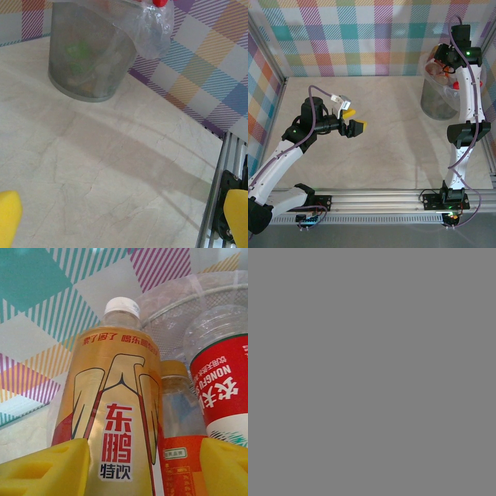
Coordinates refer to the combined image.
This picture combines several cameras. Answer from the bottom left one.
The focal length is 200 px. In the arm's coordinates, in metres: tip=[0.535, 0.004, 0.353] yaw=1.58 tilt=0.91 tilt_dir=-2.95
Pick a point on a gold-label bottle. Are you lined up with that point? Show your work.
Gold-label bottle: pixel (110, 392)
Going straight down, the gripper lands at: (147, 450)
Error right in the picture ~ -0.018 m
Error up in the picture ~ 0.028 m
Picture right, in the arm's axes = (cos(yaw), sin(yaw)) = (cos(1.58), sin(1.58)) = (-0.009, 1.000)
Picture up, in the arm's axes = (-sin(yaw), cos(yaw)) = (-1.000, -0.009)
Move = error right * picture right + error up * picture up = -0.018 * (-0.009, 1.000) + 0.028 * (-1.000, -0.009) = (-0.028, -0.018) m
Goal = tip + move = (0.535, 0.004) + (-0.028, -0.018) = (0.507, -0.014) m
Distance to move = sqrt((-0.028)**2 + (-0.018)**2) = 0.033 m
Lined up (within 0.02 m)? 0.033 >= 0.02, so no
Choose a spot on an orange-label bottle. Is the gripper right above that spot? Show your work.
Orange-label bottle: pixel (177, 403)
Going straight down, the gripper lands at: (147, 450)
Error right in the picture ~ 0.012 m
Error up in the picture ~ 0.037 m
Picture right, in the arm's axes = (cos(yaw), sin(yaw)) = (cos(1.58), sin(1.58)) = (-0.009, 1.000)
Picture up, in the arm's axes = (-sin(yaw), cos(yaw)) = (-1.000, -0.009)
Move = error right * picture right + error up * picture up = 0.012 * (-0.009, 1.000) + 0.037 * (-1.000, -0.009) = (-0.037, 0.012) m
Goal = tip + move = (0.535, 0.004) + (-0.037, 0.012) = (0.498, 0.016) m
Distance to move = sqrt((-0.037)**2 + 0.012**2) = 0.039 m
Lined up (within 0.02 m)? 0.039 >= 0.02, so no
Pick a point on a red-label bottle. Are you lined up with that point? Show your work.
Red-label bottle: pixel (247, 382)
Going straight down, the gripper lands at: (147, 450)
Error right in the picture ~ 0.057 m
Error up in the picture ~ 0.036 m
Picture right, in the arm's axes = (cos(yaw), sin(yaw)) = (cos(1.58), sin(1.58)) = (-0.009, 1.000)
Picture up, in the arm's axes = (-sin(yaw), cos(yaw)) = (-1.000, -0.009)
Move = error right * picture right + error up * picture up = 0.057 * (-0.009, 1.000) + 0.036 * (-1.000, -0.009) = (-0.037, 0.057) m
Goal = tip + move = (0.535, 0.004) + (-0.037, 0.057) = (0.498, 0.061) m
Distance to move = sqrt((-0.037)**2 + 0.057**2) = 0.068 m
Lined up (within 0.02 m)? 0.068 >= 0.02, so no
